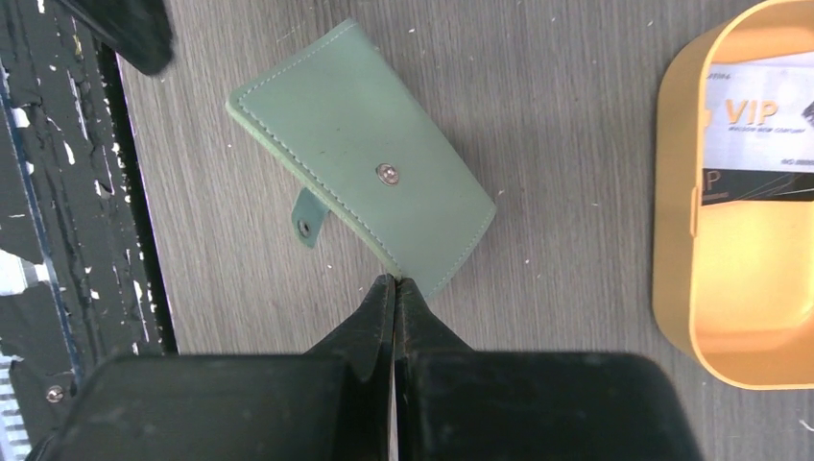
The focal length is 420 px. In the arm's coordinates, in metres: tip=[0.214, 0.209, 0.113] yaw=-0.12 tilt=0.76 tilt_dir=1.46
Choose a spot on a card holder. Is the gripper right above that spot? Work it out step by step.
Card holder: at (360, 178)
Where the gripper would land: (397, 246)
Error right in the picture ≈ -0.010 m
Error up in the picture ≈ 0.038 m
Picture right, in the arm's axes = (cos(yaw), sin(yaw)) = (cos(-0.12), sin(-0.12)) = (0.993, -0.120)
Picture up, in the arm's axes = (-sin(yaw), cos(yaw)) = (0.120, 0.993)
Move = error right · picture right + error up · picture up = -0.010 · (0.993, -0.120) + 0.038 · (0.120, 0.993) = (-0.005, 0.039) m
Goal = tip + move = (0.214, 0.209) + (-0.005, 0.039) = (0.209, 0.248) m
Length of the move = √((-0.005)² + 0.039²) = 0.039 m
Lined up (within 0.02 m)? 0.039 ≥ 0.02, so no
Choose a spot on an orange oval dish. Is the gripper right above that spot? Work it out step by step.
Orange oval dish: at (677, 288)
Where the gripper would land: (397, 246)
Error right in the picture ≈ 0.147 m
Error up in the picture ≈ -0.018 m
Picture right, in the arm's axes = (cos(yaw), sin(yaw)) = (cos(-0.12), sin(-0.12)) = (0.993, -0.120)
Picture up, in the arm's axes = (-sin(yaw), cos(yaw)) = (0.120, 0.993)
Move = error right · picture right + error up · picture up = 0.147 · (0.993, -0.120) + (-0.018) · (0.120, 0.993) = (0.144, -0.036) m
Goal = tip + move = (0.214, 0.209) + (0.144, -0.036) = (0.358, 0.173) m
Length of the move = √(0.144² + (-0.036)²) = 0.148 m
Lined up (within 0.02 m)? 0.148 ≥ 0.02, so no
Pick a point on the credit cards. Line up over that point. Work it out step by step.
Credit cards: at (758, 134)
Where the gripper would land: (397, 246)
Error right in the picture ≈ 0.193 m
Error up in the picture ≈ 0.063 m
Picture right, in the arm's axes = (cos(yaw), sin(yaw)) = (cos(-0.12), sin(-0.12)) = (0.993, -0.120)
Picture up, in the arm's axes = (-sin(yaw), cos(yaw)) = (0.120, 0.993)
Move = error right · picture right + error up · picture up = 0.193 · (0.993, -0.120) + 0.063 · (0.120, 0.993) = (0.199, 0.039) m
Goal = tip + move = (0.214, 0.209) + (0.199, 0.039) = (0.413, 0.248) m
Length of the move = √(0.199² + 0.039²) = 0.203 m
Lined up already (within 0.02 m)? 0.203 ≥ 0.02, so no
